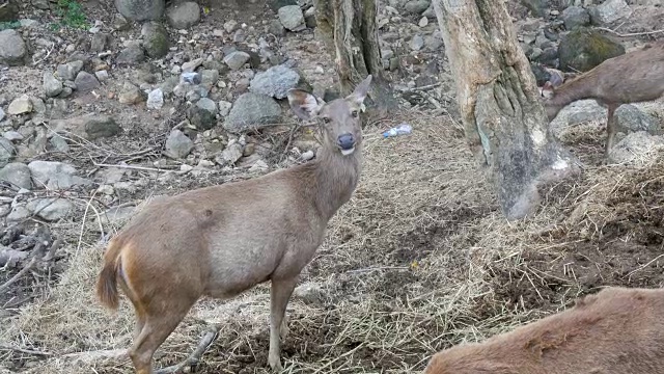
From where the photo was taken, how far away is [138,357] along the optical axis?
4.96 m

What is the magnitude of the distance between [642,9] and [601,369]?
10142 millimetres

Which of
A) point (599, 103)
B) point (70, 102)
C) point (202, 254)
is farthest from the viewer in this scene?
point (70, 102)

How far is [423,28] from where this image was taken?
1226 centimetres

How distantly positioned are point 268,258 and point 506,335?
2.24m

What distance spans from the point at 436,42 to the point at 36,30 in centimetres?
544

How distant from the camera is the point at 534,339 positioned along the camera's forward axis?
313 centimetres

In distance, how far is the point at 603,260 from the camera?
18.5 feet

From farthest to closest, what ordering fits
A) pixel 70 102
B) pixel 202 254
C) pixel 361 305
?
pixel 70 102, pixel 361 305, pixel 202 254

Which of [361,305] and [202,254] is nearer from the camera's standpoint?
[202,254]

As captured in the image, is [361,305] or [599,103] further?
[599,103]

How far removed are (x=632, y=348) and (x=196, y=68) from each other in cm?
890

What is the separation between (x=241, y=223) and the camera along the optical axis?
203 inches

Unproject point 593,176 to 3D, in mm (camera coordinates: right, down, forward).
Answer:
(1986, -83, 6496)

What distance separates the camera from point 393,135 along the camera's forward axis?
9320mm

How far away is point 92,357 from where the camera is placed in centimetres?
561

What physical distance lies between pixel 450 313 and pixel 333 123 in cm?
153

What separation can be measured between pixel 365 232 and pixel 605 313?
13.3 ft

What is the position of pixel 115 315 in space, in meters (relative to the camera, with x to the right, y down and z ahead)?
(-1.57, 0.93, 6.23)

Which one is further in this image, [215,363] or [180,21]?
[180,21]

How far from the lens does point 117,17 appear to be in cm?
1191

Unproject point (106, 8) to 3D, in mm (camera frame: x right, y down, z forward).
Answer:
(-3195, -2520, 12133)

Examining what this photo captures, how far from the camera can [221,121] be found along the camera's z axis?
10.2 meters
